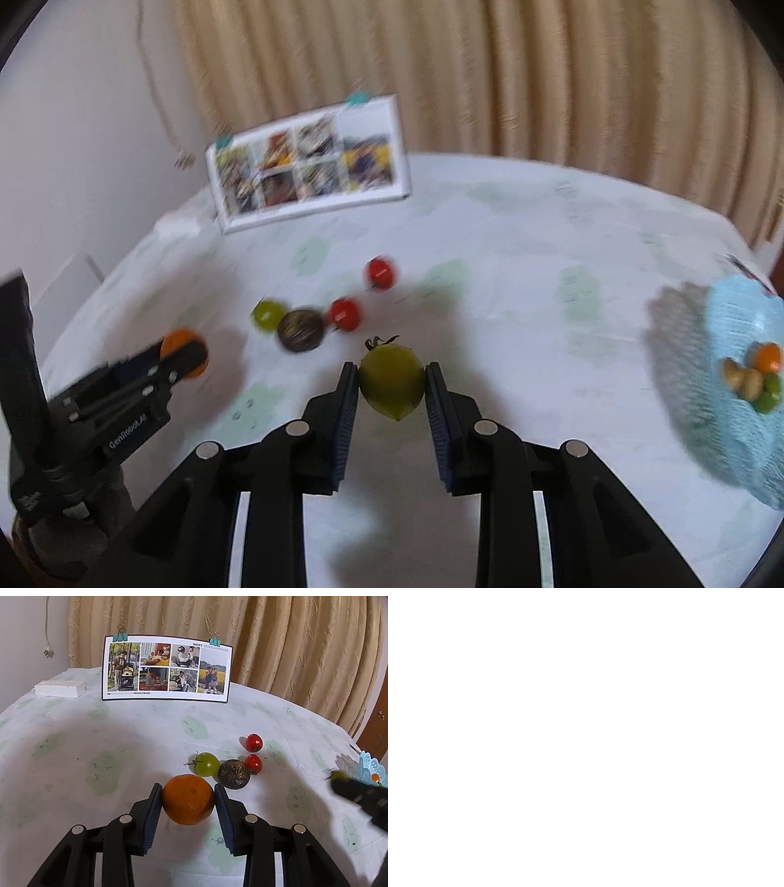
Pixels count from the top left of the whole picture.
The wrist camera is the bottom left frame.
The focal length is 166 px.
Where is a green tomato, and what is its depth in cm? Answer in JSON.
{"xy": [206, 764], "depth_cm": 19.0}
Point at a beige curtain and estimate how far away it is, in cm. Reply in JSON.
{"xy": [244, 620], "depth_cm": 62.8}
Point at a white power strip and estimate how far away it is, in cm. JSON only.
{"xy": [60, 689], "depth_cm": 30.5}
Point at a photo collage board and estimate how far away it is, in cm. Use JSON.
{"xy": [166, 668], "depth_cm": 32.9}
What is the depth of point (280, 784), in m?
0.207
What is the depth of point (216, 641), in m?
0.327
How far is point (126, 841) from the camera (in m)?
0.062
